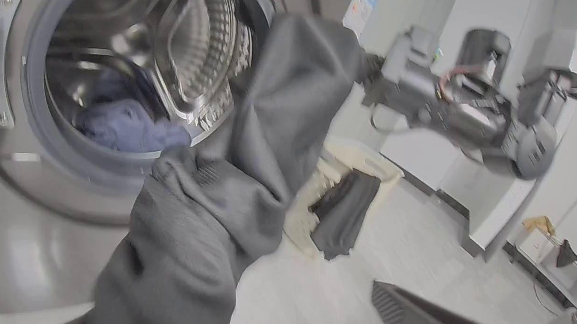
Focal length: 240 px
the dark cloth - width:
14.8 cm
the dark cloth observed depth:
62.9 cm
